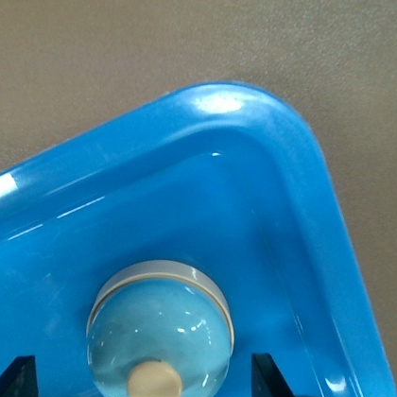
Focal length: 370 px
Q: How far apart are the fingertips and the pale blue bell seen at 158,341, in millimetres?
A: 39 mm
